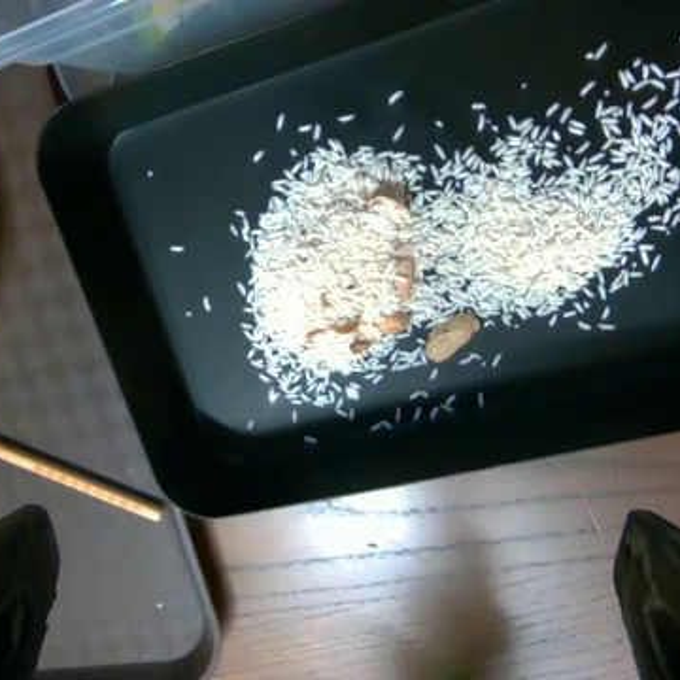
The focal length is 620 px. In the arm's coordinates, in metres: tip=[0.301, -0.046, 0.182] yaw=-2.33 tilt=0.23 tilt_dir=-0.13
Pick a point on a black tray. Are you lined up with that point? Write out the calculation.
Black tray: pixel (108, 246)
Going straight down, the gripper lands at: (388, 316)
Gap right in the picture ≈ -0.127 m
Gap up in the picture ≈ 0.030 m
Picture right, in the arm's axes = (cos(yaw), sin(yaw)) = (cos(-2.33), sin(-2.33)) = (-0.688, -0.725)
Picture up, in the arm's axes = (-sin(yaw), cos(yaw)) = (0.725, -0.688)
Move = gap right · picture right + gap up · picture up = -0.127 · (-0.688, -0.725) + 0.030 · (0.725, -0.688) = (0.109, 0.071) m
New position = tip + move = (0.301, -0.046) + (0.109, 0.071) = (0.410, 0.025) m
Length of the move = √(0.109² + 0.071²) = 0.130 m
Lined up (within 0.02 m)? 0.130 ≥ 0.02, so no
